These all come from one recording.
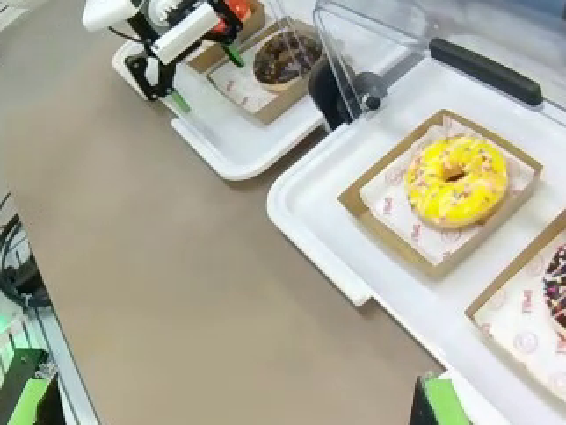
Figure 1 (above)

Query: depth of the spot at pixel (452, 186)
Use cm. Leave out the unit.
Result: 54.6
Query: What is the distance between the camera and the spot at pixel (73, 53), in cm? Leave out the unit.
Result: 299.1
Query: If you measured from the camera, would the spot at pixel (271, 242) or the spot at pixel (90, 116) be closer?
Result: spot at pixel (271, 242)
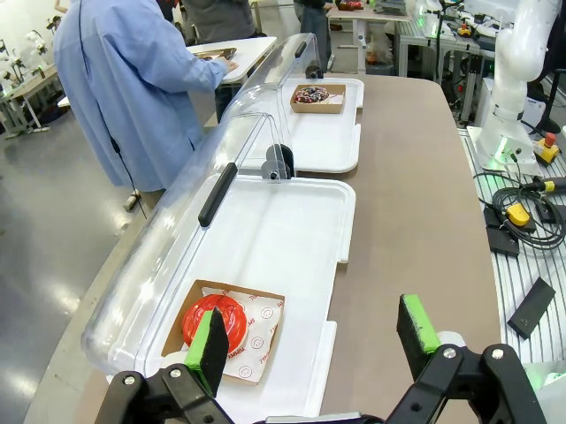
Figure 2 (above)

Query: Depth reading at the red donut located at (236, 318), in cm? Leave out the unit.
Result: 41.8
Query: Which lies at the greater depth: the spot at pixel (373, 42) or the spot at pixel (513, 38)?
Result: spot at pixel (373, 42)
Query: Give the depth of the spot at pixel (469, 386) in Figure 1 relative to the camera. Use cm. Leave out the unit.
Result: 44.7
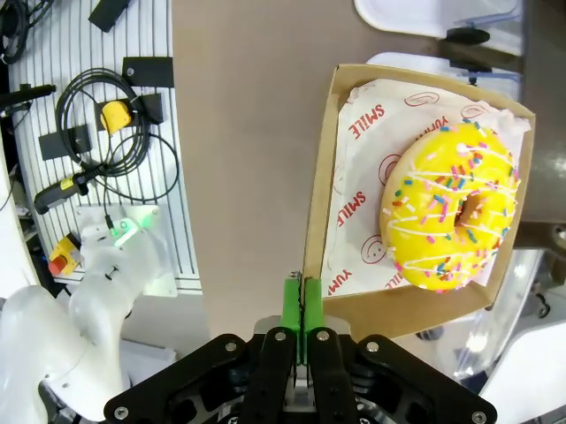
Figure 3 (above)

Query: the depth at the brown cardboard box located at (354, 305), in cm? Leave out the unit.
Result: 18.8
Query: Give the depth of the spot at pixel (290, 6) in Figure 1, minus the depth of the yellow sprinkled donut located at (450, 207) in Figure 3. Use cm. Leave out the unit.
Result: 45.0
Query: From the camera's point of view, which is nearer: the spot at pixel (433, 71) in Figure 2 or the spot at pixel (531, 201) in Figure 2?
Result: spot at pixel (531, 201) in Figure 2
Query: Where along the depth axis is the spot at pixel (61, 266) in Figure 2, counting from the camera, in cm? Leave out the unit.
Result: 169.0
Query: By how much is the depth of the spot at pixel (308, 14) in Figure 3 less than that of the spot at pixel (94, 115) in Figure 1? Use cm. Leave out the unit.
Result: 56.6
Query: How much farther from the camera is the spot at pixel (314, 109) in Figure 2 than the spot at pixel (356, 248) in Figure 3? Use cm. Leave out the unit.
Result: 62.5
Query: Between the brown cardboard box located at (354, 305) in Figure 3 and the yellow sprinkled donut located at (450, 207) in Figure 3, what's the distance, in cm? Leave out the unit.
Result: 8.3
